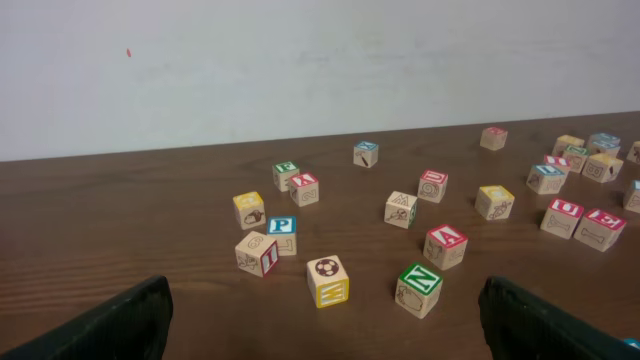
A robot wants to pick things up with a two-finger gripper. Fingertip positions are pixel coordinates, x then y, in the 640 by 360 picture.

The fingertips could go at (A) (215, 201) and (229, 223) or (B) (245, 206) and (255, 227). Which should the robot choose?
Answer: B

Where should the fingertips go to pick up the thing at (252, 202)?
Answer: [[226, 225], [271, 208]]

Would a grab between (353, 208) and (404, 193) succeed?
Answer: No

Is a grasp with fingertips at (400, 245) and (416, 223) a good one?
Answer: No

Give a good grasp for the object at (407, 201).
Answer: [[373, 226], [424, 206]]

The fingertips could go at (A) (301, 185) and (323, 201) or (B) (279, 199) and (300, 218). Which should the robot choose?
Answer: A

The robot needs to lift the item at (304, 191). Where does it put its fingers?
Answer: [[282, 200], [326, 191]]

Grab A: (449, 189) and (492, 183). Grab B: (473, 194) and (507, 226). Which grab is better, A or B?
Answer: B

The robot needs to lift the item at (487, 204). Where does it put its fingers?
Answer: [[475, 193], [510, 226]]

